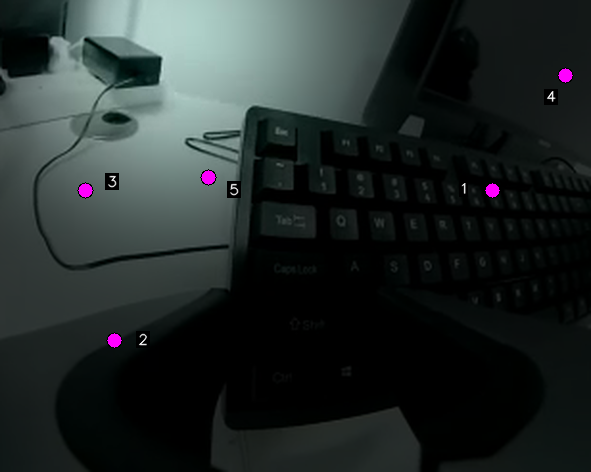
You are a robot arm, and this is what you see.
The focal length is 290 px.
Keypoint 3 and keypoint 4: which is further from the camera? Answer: keypoint 4
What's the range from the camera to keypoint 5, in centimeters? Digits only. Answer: 24.5
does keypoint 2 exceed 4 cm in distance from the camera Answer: Yep
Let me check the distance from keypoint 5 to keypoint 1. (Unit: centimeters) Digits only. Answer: 21.2
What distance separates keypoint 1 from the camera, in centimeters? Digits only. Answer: 12.2
